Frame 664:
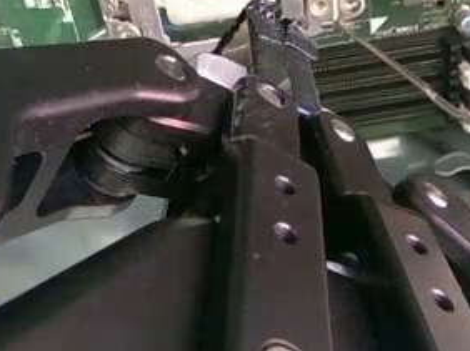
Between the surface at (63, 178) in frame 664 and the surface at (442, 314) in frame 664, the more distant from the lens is the surface at (63, 178) in frame 664.
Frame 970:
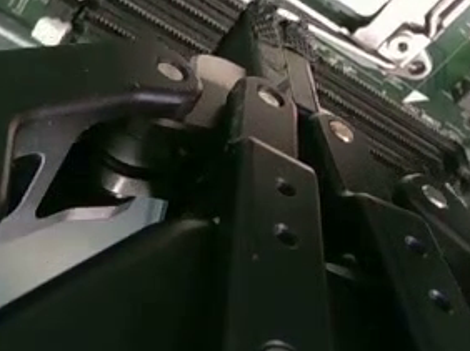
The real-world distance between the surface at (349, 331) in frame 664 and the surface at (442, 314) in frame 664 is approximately 1 centimeter.
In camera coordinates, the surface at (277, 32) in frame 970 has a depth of 15 centimeters.
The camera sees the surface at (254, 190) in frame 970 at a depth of 9 centimeters.
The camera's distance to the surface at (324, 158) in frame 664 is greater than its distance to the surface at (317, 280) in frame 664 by 4 centimeters.
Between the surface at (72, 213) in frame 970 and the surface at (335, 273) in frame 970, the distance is 4 centimeters.
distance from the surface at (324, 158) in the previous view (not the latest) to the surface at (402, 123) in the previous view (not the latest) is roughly 16 centimeters
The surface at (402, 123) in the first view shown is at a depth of 27 centimeters.
